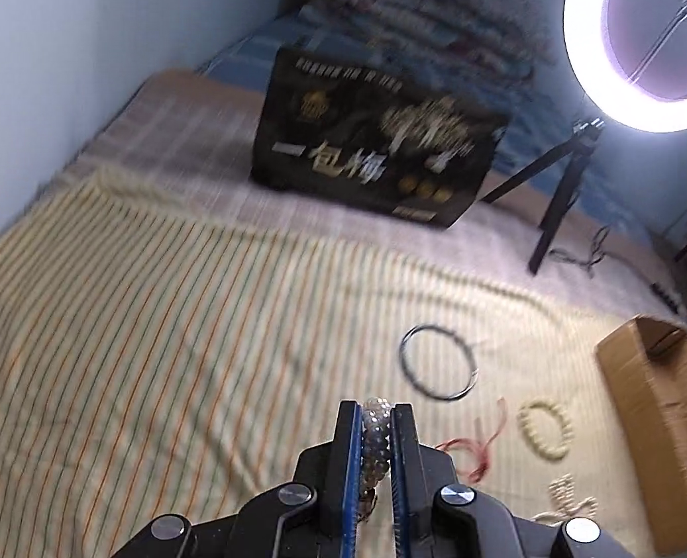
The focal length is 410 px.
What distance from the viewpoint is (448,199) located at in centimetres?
42.1

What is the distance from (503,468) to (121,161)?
0.452 m

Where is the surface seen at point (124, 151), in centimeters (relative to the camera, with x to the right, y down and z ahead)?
(-23.4, -13.9, 37.7)

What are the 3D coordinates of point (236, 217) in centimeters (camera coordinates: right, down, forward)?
(-9.7, -5.7, 36.1)

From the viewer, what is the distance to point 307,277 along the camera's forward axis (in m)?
0.337

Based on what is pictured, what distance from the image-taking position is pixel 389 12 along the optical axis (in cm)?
92.2

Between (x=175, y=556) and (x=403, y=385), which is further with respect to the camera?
(x=403, y=385)

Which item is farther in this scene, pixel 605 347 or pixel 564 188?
pixel 564 188

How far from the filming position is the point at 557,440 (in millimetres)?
302

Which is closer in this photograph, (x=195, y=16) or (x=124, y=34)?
(x=124, y=34)

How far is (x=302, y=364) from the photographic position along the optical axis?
285 millimetres

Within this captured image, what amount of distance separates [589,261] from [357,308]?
413 mm

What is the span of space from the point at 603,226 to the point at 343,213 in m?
0.527

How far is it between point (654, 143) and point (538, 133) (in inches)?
46.47

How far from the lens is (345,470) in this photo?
8.2cm

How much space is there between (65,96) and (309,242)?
29.0 centimetres

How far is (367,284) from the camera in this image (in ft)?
1.156

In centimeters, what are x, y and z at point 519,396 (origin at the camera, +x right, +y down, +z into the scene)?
(15.3, 10.1, 32.3)

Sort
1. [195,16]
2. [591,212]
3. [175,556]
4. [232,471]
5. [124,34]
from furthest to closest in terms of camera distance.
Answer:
[591,212], [195,16], [124,34], [232,471], [175,556]

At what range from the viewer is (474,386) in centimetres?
31.8

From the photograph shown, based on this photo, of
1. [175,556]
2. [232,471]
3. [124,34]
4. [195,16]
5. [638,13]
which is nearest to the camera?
[175,556]

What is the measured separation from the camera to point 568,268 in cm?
49.4

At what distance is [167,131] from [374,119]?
0.784 ft
